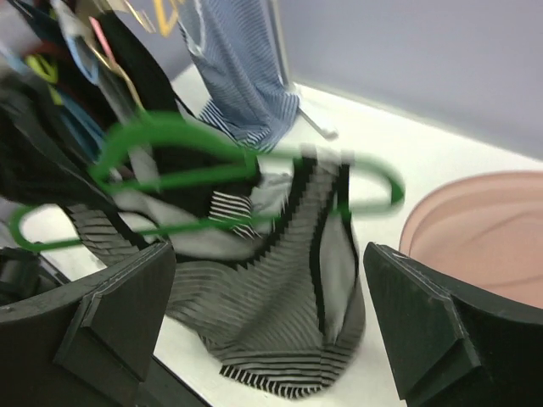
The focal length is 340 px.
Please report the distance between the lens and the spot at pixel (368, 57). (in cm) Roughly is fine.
76 cm
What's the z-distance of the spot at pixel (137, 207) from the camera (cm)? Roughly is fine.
33 cm
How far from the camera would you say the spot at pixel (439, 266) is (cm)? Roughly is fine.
55 cm
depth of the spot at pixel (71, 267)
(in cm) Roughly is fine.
66 cm
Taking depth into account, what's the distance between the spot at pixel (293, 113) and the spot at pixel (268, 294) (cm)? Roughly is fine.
52 cm
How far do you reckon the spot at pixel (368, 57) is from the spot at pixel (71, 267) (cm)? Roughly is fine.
78 cm
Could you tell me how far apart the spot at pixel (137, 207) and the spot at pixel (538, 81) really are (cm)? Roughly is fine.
71 cm
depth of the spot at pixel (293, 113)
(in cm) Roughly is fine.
79 cm
